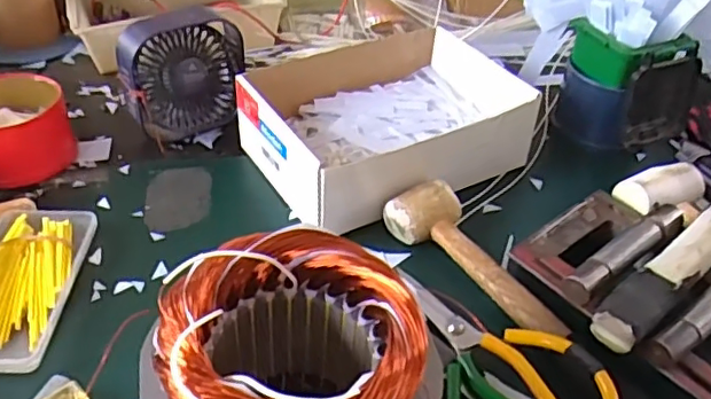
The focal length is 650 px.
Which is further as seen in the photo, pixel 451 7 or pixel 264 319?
pixel 451 7

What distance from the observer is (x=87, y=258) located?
0.54 m

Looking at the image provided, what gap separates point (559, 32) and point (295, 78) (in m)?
0.27

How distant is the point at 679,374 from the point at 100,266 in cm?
44.1

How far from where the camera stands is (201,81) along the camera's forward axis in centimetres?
64.6

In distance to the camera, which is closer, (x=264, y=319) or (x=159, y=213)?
(x=264, y=319)

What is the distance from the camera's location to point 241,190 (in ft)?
2.02

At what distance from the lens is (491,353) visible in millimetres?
463

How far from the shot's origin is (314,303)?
1.208 ft

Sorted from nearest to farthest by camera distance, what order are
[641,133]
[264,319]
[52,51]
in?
[264,319], [641,133], [52,51]

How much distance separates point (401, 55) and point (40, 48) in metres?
0.46

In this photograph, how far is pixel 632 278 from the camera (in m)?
0.46

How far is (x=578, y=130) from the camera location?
680 mm

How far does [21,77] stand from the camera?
64.5 cm

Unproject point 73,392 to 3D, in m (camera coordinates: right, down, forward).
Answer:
(-0.186, 0.128, 0.433)

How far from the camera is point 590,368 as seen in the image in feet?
1.44

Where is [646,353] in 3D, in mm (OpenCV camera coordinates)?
(195, 104, 440)

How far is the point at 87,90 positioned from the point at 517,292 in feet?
1.75

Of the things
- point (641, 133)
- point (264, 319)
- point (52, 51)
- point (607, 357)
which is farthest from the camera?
point (52, 51)

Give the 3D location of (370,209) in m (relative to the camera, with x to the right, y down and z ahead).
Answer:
(0.013, 0.008, 0.570)

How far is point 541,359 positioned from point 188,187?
35.1 centimetres

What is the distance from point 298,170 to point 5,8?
1.591 ft
